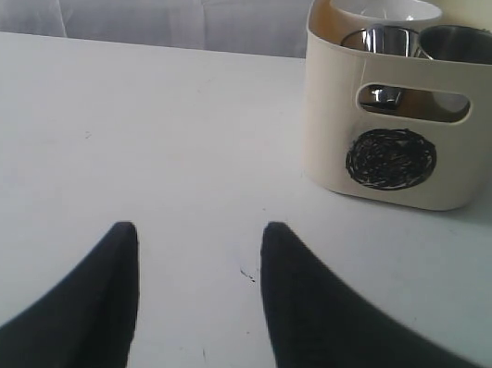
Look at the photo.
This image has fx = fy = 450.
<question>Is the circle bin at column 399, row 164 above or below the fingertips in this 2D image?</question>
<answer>Above</answer>
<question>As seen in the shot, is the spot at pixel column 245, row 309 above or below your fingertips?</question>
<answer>Below</answer>
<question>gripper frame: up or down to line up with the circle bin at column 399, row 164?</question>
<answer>Down</answer>
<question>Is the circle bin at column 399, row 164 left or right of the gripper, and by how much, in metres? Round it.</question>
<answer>Right by 0.18 m</answer>
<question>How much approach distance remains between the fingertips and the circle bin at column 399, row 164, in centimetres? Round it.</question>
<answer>27 cm</answer>
